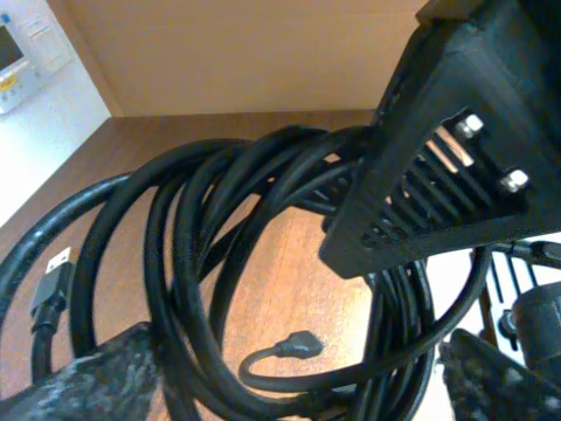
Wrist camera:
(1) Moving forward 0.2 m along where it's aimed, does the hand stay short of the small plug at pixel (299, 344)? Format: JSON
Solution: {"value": true}
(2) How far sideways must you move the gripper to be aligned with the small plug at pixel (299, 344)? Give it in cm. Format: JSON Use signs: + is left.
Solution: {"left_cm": 1.0}
